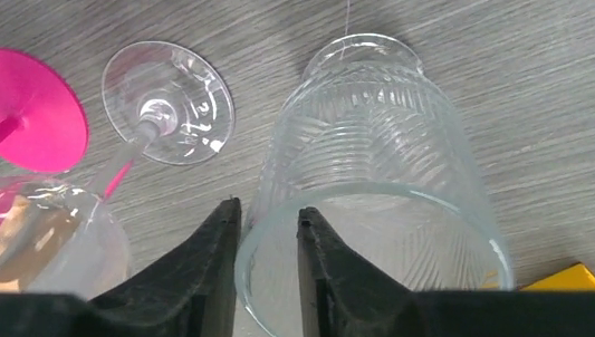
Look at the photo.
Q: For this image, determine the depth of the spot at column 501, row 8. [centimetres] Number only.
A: 18.7
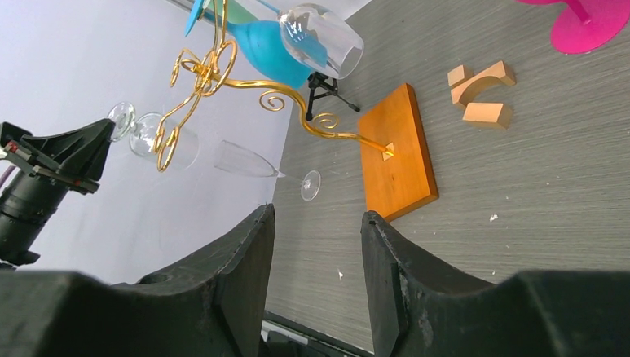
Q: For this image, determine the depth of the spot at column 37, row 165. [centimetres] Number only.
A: 44.1
